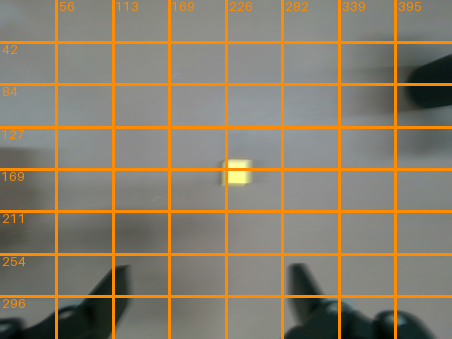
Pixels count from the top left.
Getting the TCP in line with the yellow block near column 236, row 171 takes 0.03 m to the right and 0.01 m up.
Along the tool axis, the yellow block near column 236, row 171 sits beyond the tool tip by 0.40 m.
